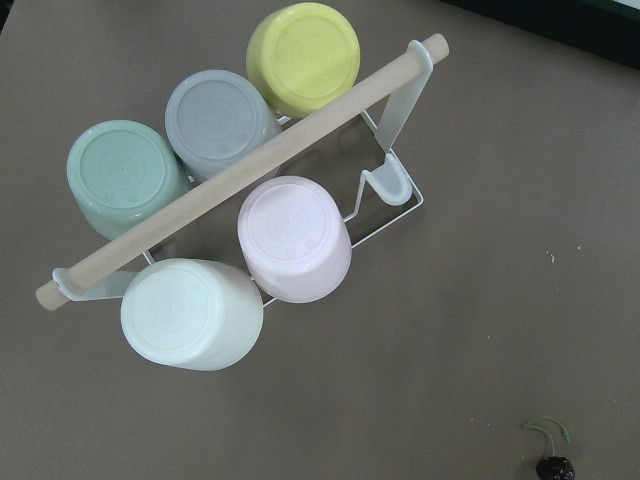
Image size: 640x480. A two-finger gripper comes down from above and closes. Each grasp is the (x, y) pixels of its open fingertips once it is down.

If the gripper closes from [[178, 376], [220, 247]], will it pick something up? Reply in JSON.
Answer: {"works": true}

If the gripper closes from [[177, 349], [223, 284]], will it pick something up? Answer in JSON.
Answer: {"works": false, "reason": "too_narrow"}

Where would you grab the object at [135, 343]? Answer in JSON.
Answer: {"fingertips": [[169, 369], [215, 250]]}

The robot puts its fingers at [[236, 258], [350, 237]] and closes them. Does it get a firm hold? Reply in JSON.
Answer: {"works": true}

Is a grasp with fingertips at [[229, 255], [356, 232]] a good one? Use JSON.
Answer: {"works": true}

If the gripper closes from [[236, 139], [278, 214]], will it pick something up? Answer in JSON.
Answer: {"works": true}

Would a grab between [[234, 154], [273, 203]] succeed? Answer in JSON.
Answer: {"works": true}

